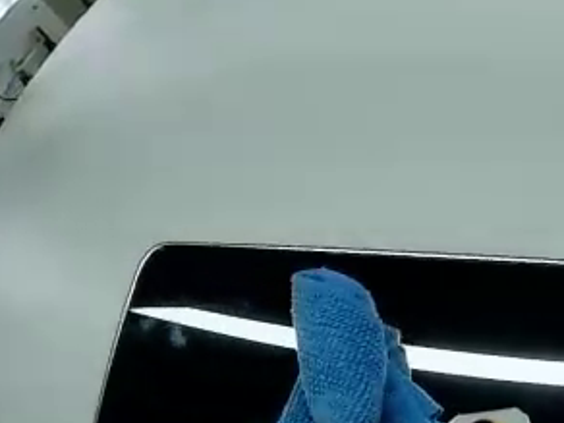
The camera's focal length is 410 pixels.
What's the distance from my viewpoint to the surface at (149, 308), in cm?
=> about 19.9 cm
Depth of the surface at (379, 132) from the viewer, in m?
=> about 0.199 m
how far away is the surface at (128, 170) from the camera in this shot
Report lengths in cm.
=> about 28.7 cm
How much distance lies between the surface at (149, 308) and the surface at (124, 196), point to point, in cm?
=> about 10.4 cm
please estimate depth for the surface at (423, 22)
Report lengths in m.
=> about 0.235 m
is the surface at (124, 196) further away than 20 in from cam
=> no
